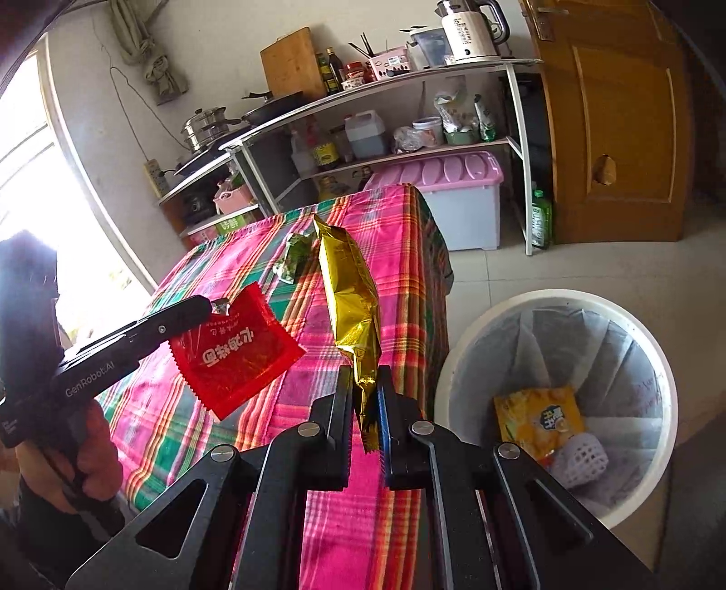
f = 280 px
closer to camera (the surface at [222, 208] vs the surface at [145, 422])	The surface at [145, 422]
Euclidean distance the surface at [208, 223] to the surface at [471, 216]	124.9 cm
the surface at [208, 223] vs the surface at [544, 100] closest	The surface at [544, 100]
larger camera distance the surface at [471, 216] or the surface at [128, 390]	The surface at [471, 216]
the surface at [228, 337] camera depth	18.0 cm
true distance the surface at [228, 337] to the surface at [222, 208]	120.7 cm
